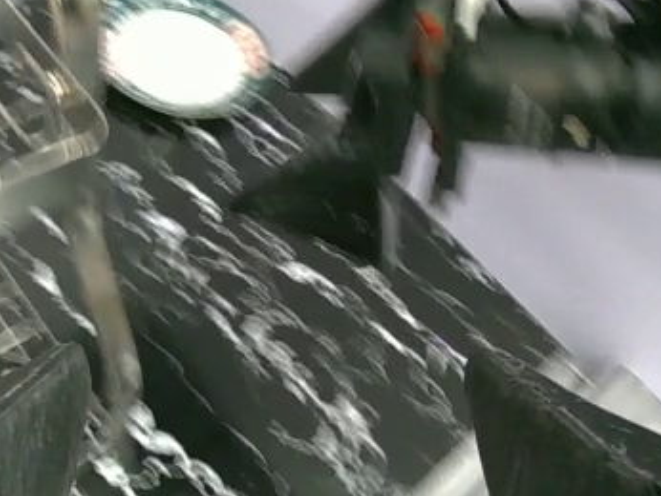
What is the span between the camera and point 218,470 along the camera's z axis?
0.610 metres

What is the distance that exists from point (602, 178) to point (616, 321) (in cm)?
15.5

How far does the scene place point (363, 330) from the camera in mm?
728

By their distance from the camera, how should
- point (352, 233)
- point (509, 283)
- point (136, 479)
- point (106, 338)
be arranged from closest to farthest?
point (352, 233), point (106, 338), point (136, 479), point (509, 283)

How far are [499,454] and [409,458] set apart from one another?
1.840 feet

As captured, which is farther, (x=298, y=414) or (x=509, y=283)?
(x=509, y=283)

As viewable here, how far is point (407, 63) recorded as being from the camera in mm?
245

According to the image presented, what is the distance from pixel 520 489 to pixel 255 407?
1.809 feet

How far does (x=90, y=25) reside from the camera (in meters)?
0.309

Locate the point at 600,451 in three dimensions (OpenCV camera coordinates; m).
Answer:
(0.034, 0.025, 0.094)

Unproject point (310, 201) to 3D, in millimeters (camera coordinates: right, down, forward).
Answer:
(-9, -19, 310)

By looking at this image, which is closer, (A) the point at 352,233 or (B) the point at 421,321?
(A) the point at 352,233

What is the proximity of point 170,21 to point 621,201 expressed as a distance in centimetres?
54.4

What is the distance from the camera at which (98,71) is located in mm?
324

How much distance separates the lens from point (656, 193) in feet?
2.185

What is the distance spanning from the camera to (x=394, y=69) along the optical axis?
0.791ft

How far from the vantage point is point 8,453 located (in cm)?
9.8

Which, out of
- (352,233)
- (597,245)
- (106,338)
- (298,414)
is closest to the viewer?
(352,233)

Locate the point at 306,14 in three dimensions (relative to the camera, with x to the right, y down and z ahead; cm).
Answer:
(-2.9, -27.2, 87.4)

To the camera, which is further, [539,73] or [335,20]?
[335,20]

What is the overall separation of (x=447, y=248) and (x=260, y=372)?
0.872 feet

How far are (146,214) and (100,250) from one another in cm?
30.9

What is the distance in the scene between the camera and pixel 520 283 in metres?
0.826
